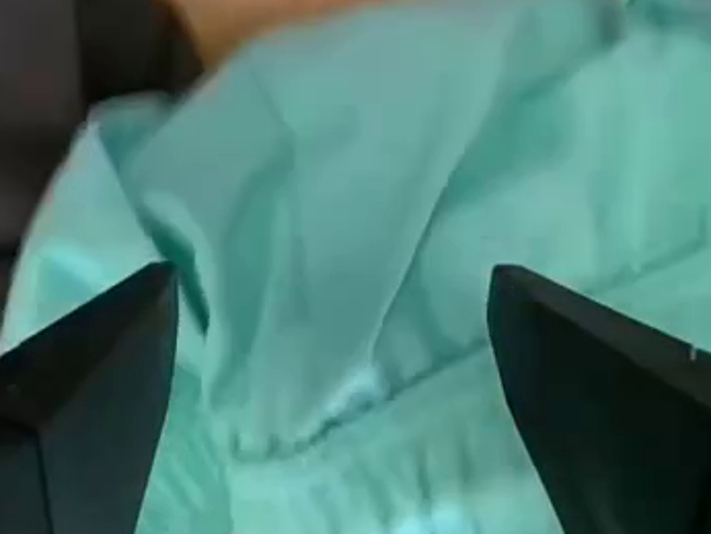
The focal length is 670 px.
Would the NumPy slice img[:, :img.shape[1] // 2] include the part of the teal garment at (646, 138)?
no
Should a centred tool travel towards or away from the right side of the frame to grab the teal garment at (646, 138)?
towards
